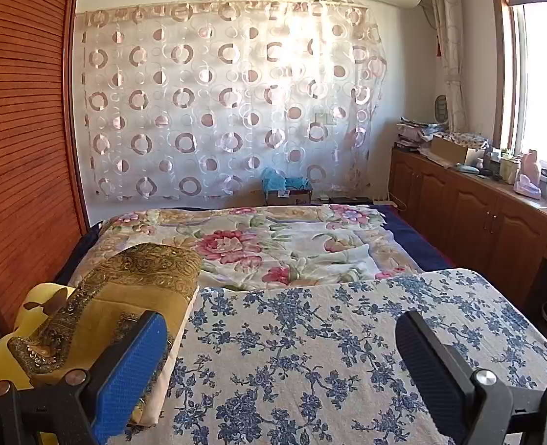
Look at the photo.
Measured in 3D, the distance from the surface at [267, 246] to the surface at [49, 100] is 99.1 cm.
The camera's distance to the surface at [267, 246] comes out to 113.5 cm.
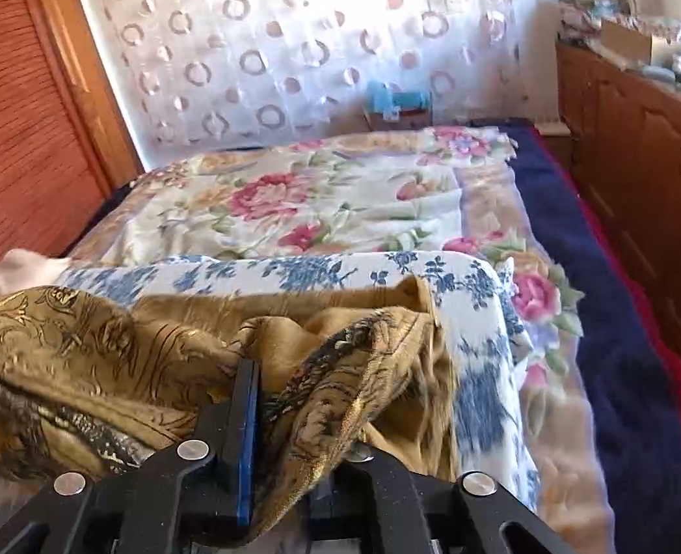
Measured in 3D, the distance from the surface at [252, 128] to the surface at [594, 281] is 181.0 cm.
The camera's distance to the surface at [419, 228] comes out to 85.9 cm.
